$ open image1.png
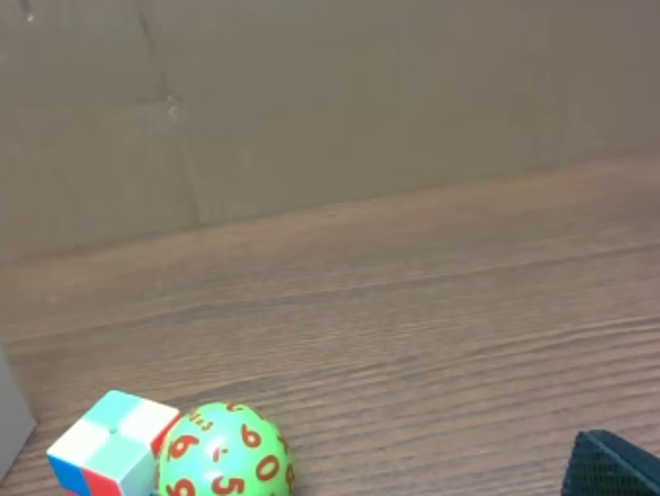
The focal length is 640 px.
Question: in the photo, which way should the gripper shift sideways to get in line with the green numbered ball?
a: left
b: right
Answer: a

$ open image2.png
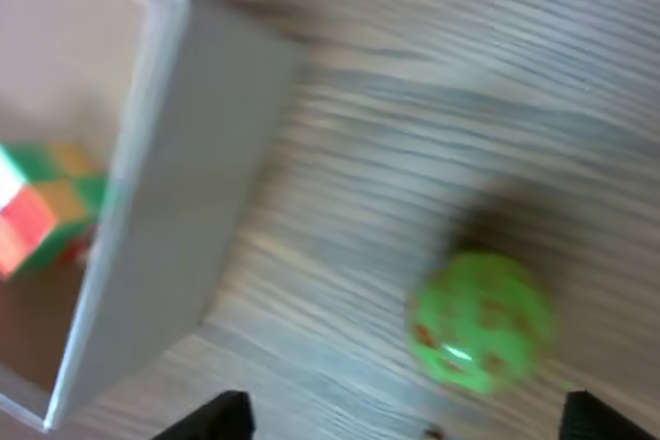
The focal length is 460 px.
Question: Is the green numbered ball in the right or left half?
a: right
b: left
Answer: a

